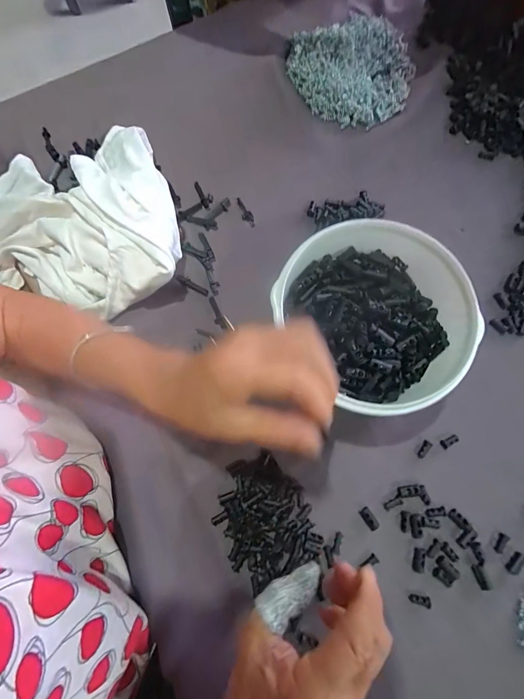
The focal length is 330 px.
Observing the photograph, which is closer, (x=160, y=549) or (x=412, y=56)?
(x=160, y=549)

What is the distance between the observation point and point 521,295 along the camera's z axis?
1.120ft

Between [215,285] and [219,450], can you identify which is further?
[215,285]

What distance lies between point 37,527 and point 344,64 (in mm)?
543

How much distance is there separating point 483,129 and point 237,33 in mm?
333

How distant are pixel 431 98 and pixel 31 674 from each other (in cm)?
61.7

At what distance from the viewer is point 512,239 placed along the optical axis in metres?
0.36

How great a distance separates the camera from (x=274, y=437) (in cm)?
19.8

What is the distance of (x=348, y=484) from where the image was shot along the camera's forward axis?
30.7 cm

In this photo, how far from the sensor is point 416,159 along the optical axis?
1.272ft

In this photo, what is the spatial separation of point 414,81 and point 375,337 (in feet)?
1.17

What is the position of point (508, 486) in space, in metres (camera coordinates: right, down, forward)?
(0.224, 0.125, 0.302)

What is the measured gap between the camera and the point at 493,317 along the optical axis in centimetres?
33.7

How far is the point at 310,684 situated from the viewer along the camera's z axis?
0.588 feet

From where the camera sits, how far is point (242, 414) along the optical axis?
20.1 centimetres

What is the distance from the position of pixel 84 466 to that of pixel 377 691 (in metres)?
0.29

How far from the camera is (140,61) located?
1.387 feet

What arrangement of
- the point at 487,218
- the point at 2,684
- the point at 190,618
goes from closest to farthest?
the point at 2,684 < the point at 190,618 < the point at 487,218

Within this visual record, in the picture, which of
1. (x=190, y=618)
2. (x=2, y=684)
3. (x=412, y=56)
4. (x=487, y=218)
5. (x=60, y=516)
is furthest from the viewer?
(x=412, y=56)

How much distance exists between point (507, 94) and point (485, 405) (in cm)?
35.9

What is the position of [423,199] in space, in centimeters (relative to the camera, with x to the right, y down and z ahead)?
(18.5, -17.1, 37.8)

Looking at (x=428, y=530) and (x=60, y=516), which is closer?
(x=60, y=516)

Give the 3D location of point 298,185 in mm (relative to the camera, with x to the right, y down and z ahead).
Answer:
(41, -187, 377)
